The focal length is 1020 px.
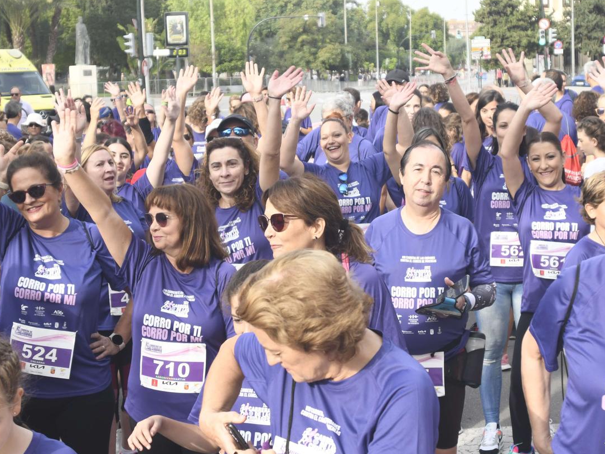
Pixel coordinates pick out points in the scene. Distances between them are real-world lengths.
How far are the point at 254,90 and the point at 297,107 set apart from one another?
13.8 inches

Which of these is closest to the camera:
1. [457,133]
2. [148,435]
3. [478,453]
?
[148,435]

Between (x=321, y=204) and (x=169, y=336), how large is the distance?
2.88 feet

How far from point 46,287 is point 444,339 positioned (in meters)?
1.81

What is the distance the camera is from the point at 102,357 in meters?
4.61

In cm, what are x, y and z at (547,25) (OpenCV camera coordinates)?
(986, -809, 4038)

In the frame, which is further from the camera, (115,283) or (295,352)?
(115,283)

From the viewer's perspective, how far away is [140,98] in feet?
24.8

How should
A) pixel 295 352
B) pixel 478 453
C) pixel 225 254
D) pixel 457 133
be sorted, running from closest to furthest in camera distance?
pixel 295 352 < pixel 225 254 < pixel 478 453 < pixel 457 133

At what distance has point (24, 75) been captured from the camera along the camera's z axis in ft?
87.3

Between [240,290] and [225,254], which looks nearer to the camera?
[240,290]

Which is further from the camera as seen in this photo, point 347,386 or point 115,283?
point 115,283

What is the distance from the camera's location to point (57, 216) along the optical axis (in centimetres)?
466

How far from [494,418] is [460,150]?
10.0 ft

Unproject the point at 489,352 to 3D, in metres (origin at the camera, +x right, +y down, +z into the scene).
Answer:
(1.13, 0.76, 6.15)

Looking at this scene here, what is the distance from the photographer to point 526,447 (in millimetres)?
5778

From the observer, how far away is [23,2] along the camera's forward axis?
44329 mm

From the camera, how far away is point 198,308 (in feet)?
13.4

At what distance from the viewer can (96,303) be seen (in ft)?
15.1

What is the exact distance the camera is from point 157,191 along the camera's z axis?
4.14 meters

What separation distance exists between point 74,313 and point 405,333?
149 centimetres

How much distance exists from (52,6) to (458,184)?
4317 centimetres

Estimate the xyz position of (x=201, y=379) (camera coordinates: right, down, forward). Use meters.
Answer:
(-0.40, 0.61, 4.10)
